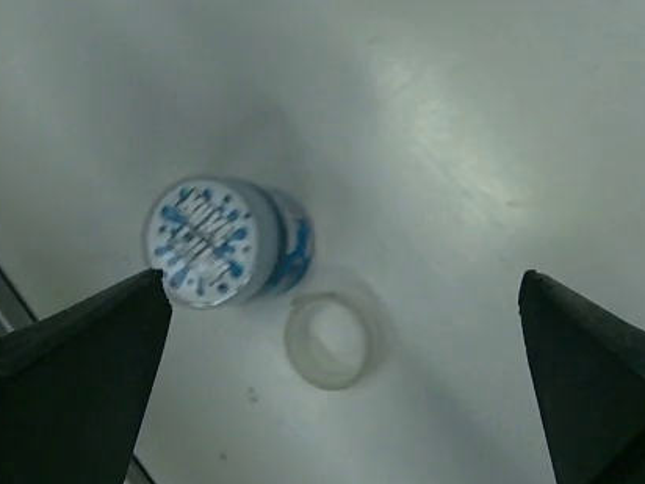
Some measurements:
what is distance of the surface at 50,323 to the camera 4.4 inches.
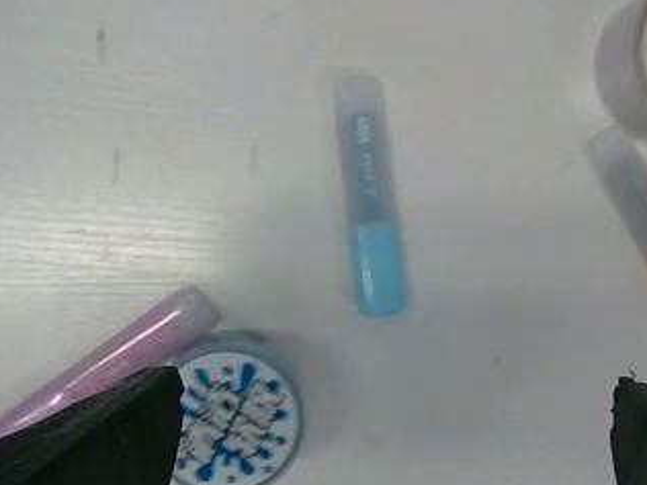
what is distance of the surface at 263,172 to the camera 15.9 inches.
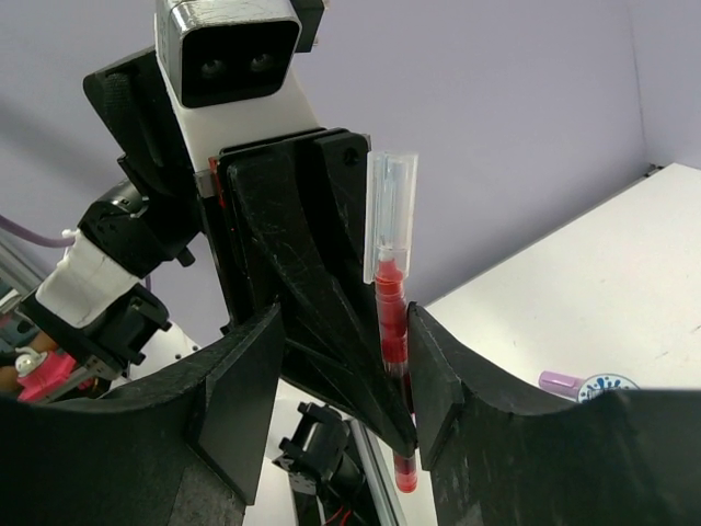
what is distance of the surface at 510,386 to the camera 3.1 inches.
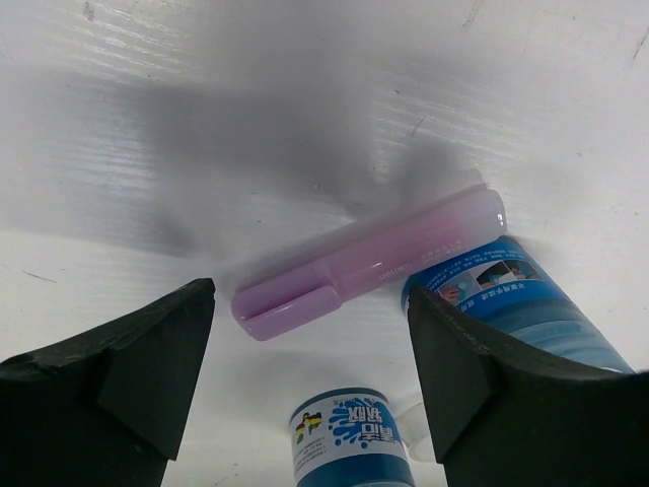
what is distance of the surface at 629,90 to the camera 5.8 inches.
